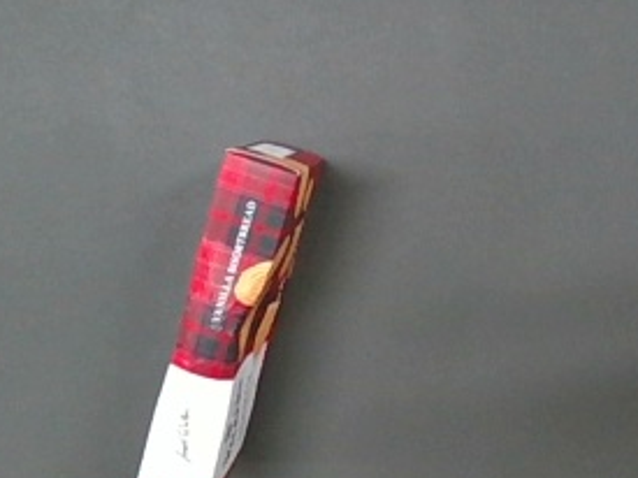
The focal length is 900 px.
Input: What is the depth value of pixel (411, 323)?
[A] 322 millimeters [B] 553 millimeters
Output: B
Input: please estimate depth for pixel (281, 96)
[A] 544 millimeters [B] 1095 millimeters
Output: A
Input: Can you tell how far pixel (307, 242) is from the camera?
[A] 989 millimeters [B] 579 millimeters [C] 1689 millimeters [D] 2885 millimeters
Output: B
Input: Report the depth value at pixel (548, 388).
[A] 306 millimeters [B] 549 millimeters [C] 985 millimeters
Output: B
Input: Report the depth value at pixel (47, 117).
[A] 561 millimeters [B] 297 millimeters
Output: A
